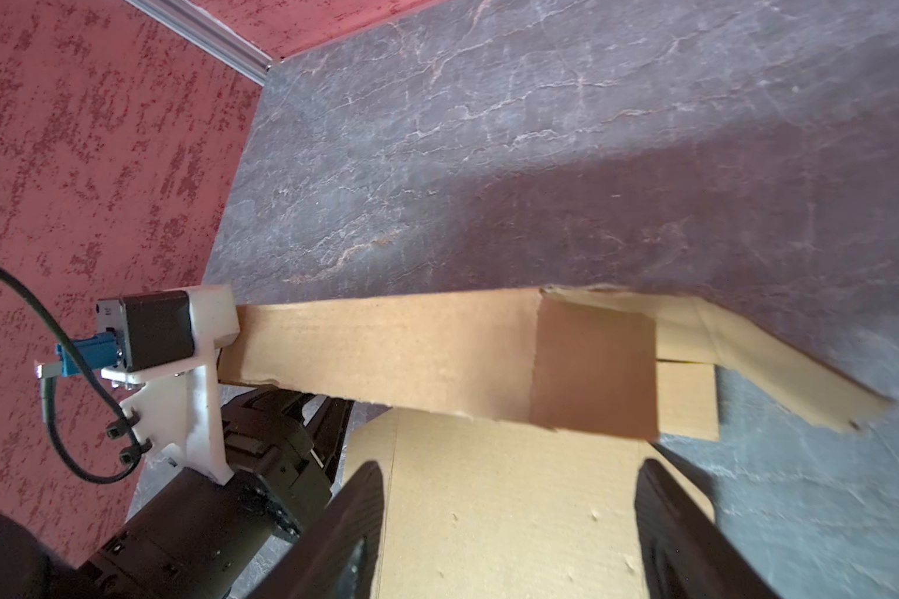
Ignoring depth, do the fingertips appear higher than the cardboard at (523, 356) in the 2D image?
no
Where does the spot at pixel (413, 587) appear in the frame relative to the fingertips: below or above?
below
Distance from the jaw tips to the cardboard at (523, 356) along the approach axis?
4 centimetres
